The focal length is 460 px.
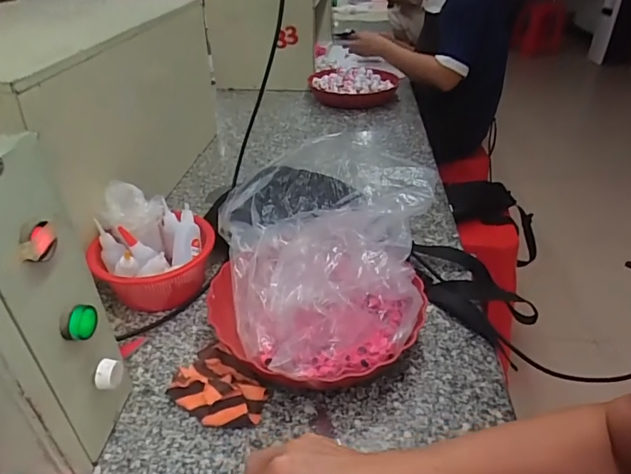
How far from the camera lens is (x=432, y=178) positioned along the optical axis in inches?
26.68

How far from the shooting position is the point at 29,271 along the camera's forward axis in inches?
12.33

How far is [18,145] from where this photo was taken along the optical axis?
0.302 m

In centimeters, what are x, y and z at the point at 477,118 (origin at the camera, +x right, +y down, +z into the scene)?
(51.5, -37.5, 145.5)

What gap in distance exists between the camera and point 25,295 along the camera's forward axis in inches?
12.34

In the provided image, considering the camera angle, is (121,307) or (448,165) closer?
(121,307)

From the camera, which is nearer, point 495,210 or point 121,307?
point 121,307

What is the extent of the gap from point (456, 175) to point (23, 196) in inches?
56.99

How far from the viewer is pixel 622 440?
344mm

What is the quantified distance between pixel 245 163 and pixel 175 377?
1.720ft

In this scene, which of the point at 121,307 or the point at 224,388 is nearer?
the point at 224,388

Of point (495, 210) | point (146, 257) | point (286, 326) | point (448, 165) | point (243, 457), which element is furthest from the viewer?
point (448, 165)

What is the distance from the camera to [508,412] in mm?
457

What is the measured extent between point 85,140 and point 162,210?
0.840 metres

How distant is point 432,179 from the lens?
26.65 inches

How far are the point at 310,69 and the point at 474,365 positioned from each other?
3.689ft

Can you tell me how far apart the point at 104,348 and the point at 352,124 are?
33.50 inches

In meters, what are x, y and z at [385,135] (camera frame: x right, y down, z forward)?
(0.160, -0.230, 1.046)

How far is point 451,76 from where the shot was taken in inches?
50.75

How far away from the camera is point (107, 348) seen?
1.354ft

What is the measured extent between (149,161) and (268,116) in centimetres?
49.3

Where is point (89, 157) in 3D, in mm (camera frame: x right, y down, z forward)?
(-662, -233, 1344)

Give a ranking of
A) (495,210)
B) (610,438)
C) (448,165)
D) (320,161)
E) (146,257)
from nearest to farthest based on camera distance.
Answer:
(610,438)
(146,257)
(320,161)
(495,210)
(448,165)
